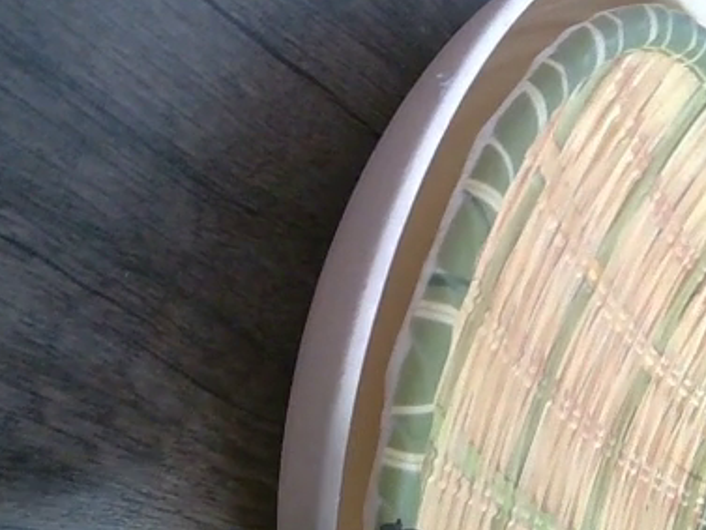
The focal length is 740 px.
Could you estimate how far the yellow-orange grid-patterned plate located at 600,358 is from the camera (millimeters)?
181
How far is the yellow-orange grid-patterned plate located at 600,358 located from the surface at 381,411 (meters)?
0.098
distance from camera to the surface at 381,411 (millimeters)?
101
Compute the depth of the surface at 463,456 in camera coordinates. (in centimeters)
14.0
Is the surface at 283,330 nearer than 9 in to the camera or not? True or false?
true
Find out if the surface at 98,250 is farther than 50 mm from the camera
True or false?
true
